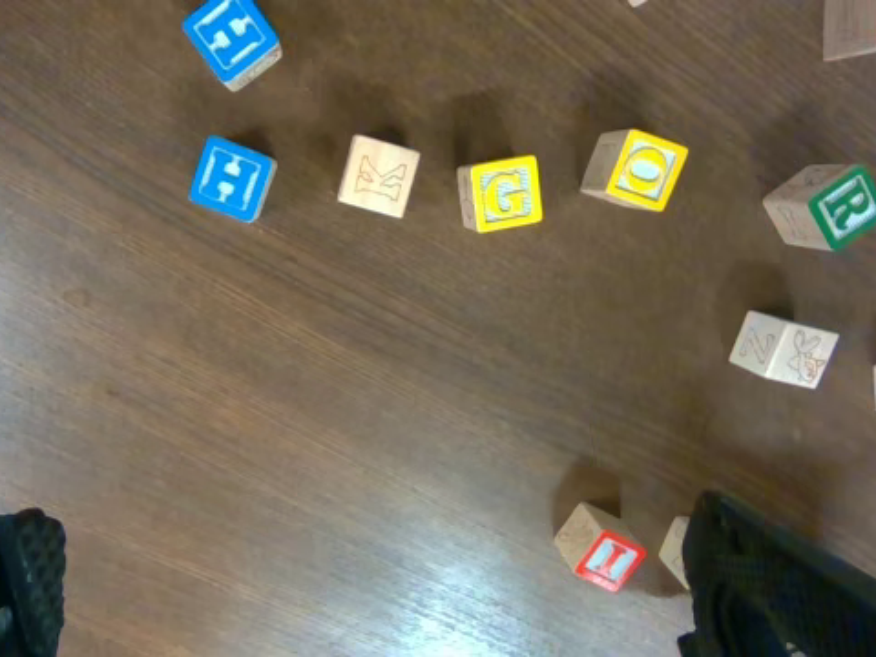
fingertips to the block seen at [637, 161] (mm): 243
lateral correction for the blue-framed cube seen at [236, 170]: left
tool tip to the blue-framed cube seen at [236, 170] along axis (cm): 19.5
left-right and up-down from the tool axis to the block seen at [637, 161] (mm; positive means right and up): (128, 23)
